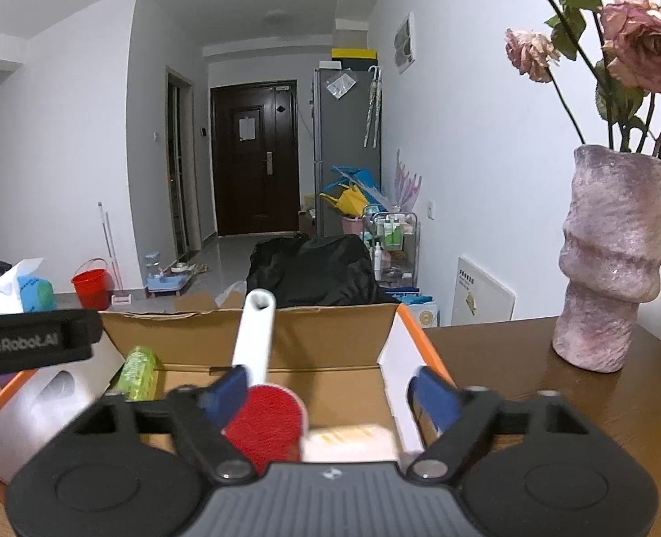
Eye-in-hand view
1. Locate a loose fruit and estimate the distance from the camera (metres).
not in view
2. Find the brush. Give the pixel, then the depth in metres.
(265, 422), 0.182 meters
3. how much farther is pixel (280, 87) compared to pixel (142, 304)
1.672 meters
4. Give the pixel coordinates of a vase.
(611, 260)
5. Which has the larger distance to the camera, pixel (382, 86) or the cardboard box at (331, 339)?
pixel (382, 86)
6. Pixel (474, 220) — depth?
1.161 meters
